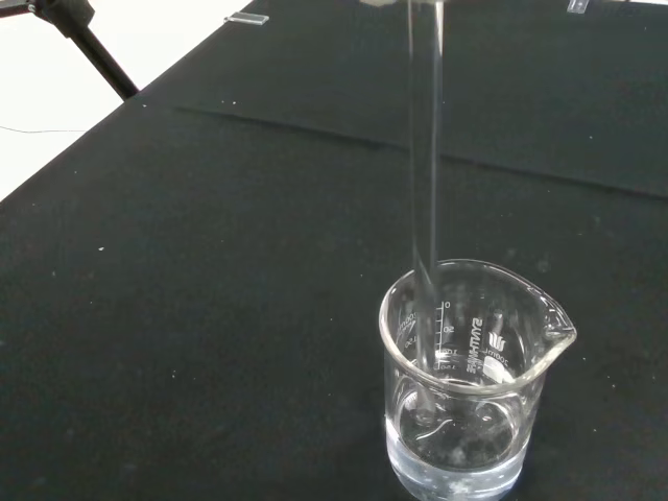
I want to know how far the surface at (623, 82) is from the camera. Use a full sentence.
From where the picture was taken, the surface at (623, 82) is about 21.8 inches away.
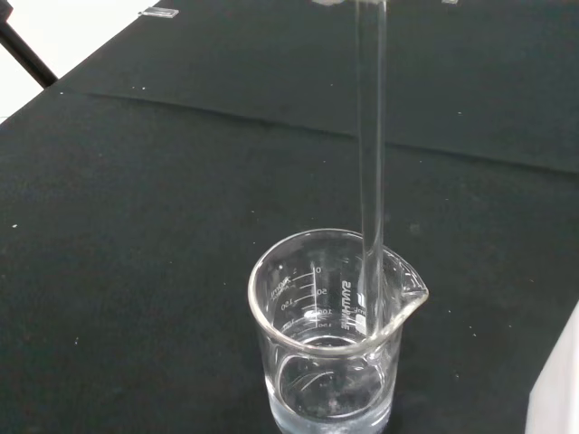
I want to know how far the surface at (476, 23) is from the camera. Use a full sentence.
From where the picture was taken, the surface at (476, 23) is about 24.0 inches away.
